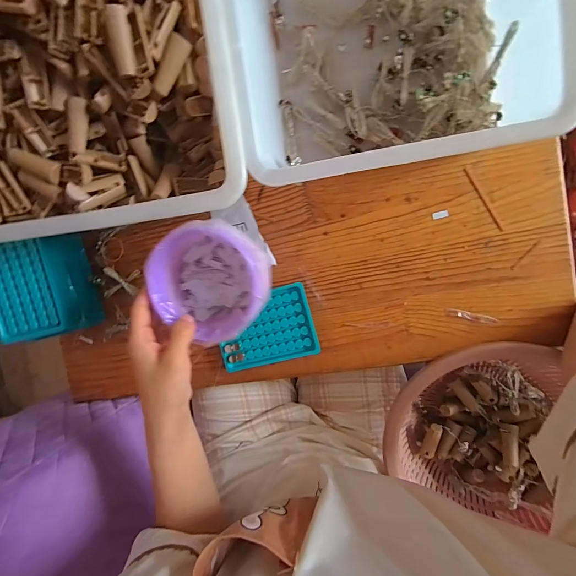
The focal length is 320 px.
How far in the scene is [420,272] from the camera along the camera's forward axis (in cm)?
39.4

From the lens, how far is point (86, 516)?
36.8cm

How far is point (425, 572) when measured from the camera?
0.774ft

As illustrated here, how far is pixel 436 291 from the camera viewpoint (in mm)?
394

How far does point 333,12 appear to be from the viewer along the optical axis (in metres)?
0.369

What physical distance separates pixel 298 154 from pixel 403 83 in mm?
133

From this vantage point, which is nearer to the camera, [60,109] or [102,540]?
[60,109]

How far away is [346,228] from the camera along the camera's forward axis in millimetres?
406

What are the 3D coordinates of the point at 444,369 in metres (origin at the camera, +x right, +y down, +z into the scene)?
(0.190, 0.098, 0.389)

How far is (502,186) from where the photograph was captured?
1.205ft

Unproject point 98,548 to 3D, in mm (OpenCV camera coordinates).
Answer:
(-220, 302, 373)

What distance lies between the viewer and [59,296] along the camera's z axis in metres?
0.398

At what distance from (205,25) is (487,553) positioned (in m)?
0.481

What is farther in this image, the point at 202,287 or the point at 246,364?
the point at 246,364

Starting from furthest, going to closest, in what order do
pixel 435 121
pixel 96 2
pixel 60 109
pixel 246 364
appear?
pixel 246 364 > pixel 435 121 > pixel 60 109 > pixel 96 2

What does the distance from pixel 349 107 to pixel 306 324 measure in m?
0.261

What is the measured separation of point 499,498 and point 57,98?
0.689 metres

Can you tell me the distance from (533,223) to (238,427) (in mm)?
453

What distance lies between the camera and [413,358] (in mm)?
409

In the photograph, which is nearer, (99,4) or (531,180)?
(99,4)

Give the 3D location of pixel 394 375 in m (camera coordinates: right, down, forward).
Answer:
(0.159, 0.131, 0.480)

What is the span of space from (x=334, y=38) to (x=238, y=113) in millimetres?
183

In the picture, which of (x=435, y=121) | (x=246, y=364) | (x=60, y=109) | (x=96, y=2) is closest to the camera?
(x=96, y=2)
